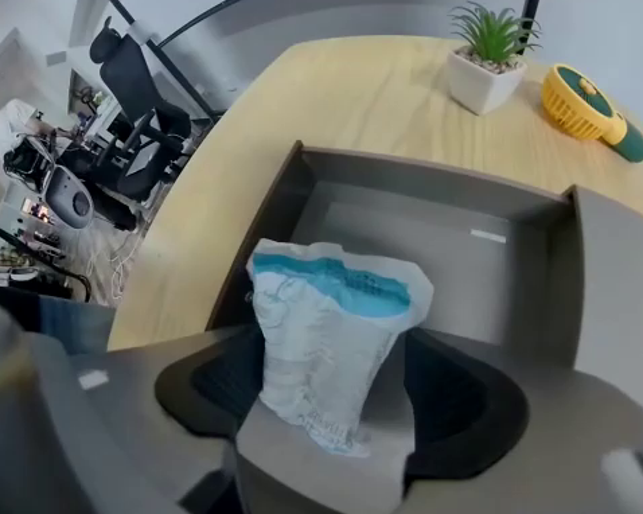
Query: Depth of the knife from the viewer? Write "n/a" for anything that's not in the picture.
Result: n/a
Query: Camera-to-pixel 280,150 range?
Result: I'd estimate 0.179 metres.
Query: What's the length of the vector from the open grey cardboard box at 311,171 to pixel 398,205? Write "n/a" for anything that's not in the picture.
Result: Approximately 0.066 metres.
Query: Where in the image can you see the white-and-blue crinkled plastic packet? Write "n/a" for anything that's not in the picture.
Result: 336,298
